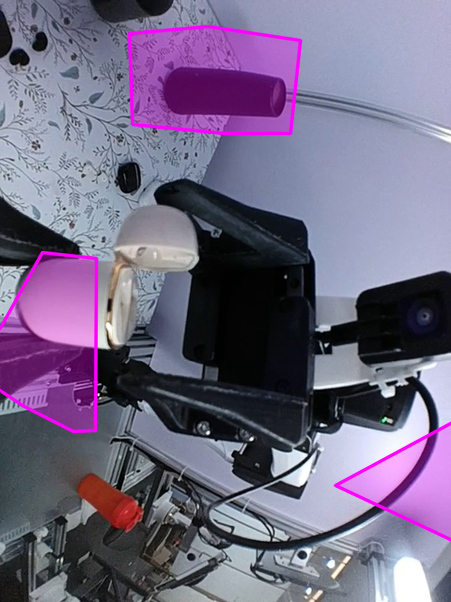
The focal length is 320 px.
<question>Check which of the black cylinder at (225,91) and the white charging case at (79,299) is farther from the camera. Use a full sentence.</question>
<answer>Between the white charging case at (79,299) and the black cylinder at (225,91), the one that lies farther from the camera is the black cylinder.</answer>
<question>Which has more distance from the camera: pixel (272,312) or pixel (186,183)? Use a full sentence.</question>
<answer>Depth comparison of pixel (186,183) and pixel (272,312): the farther is pixel (272,312).</answer>
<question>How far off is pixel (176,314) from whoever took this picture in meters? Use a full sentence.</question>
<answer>From the lens, pixel (176,314) is about 0.785 meters away.</answer>
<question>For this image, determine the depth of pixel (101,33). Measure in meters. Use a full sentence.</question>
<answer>The image puts pixel (101,33) at a depth of 0.332 meters.</answer>
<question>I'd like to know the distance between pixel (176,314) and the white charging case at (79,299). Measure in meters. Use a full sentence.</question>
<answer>The real-world distance between pixel (176,314) and the white charging case at (79,299) is approximately 0.727 meters.</answer>
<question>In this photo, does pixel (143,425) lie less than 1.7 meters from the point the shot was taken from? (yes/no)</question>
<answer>yes</answer>
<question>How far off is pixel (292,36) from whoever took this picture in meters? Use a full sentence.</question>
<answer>Seen from the camera, pixel (292,36) lies at a depth of 0.524 meters.</answer>
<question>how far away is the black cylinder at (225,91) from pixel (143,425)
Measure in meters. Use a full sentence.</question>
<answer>Measured in 3D, the distance from pixel (143,425) to the black cylinder at (225,91) is 0.801 meters.</answer>
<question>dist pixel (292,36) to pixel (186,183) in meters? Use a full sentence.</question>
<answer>The distance separating pixel (292,36) and pixel (186,183) is roughly 0.690 meters.</answer>
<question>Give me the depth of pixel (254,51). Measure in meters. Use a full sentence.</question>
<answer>From the viewpoint of this photo, pixel (254,51) is 0.614 meters away.</answer>
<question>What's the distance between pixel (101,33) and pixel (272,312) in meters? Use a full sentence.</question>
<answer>As the crow flies, pixel (101,33) to pixel (272,312) is 0.479 meters.</answer>
